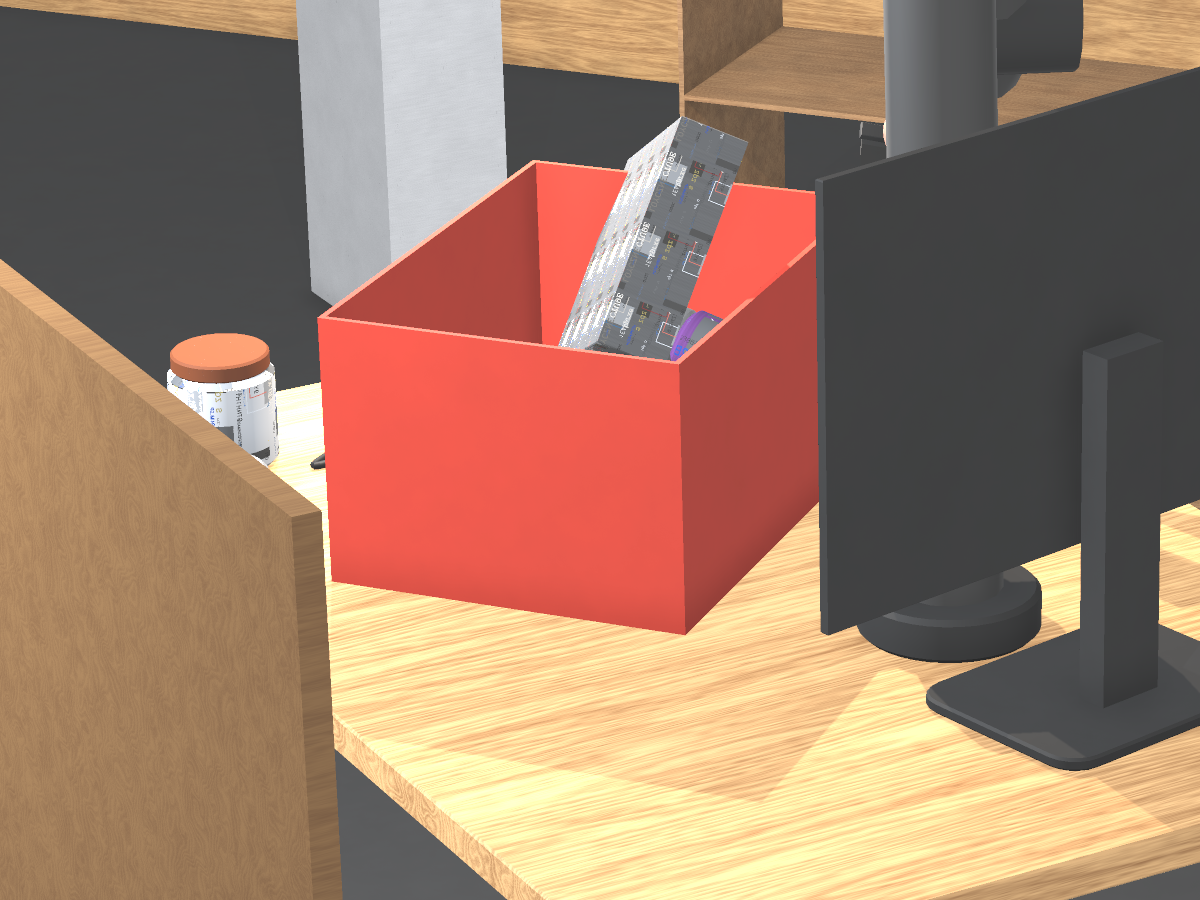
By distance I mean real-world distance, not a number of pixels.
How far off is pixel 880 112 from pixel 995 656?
1.53 meters

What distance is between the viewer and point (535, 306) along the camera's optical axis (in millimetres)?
4031

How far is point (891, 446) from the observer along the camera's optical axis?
3.29m

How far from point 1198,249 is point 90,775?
2.863ft

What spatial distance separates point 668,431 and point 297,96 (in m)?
4.16

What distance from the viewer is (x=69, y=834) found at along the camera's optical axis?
3371mm

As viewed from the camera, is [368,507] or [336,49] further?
[336,49]

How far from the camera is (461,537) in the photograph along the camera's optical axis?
3.68 meters

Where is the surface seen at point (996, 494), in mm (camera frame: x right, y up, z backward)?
(279, -31, -3370)

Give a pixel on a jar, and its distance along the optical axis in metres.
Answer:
(230, 388), 3.917 metres

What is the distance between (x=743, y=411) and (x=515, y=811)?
0.46m

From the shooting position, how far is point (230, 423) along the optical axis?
392.6cm

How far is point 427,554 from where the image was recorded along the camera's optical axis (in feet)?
12.13

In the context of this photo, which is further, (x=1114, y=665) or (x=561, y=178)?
(x=561, y=178)

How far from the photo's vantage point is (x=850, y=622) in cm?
331.3

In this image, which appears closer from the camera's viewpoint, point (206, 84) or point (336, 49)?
point (336, 49)

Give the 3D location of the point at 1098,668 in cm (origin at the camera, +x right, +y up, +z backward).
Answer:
(36.0, -15.8, -345.8)

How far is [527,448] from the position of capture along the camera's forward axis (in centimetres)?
362.7
